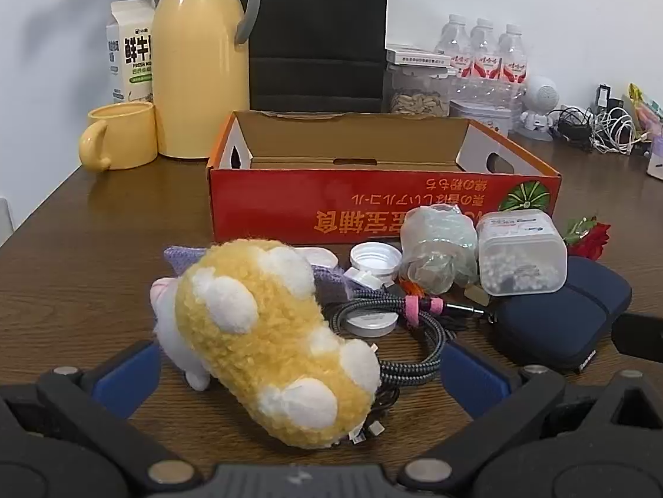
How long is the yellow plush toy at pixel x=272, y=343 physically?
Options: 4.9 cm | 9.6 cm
9.6 cm
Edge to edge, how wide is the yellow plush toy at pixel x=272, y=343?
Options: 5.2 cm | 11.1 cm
5.2 cm
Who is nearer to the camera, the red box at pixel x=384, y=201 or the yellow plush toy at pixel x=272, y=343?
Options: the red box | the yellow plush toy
the yellow plush toy
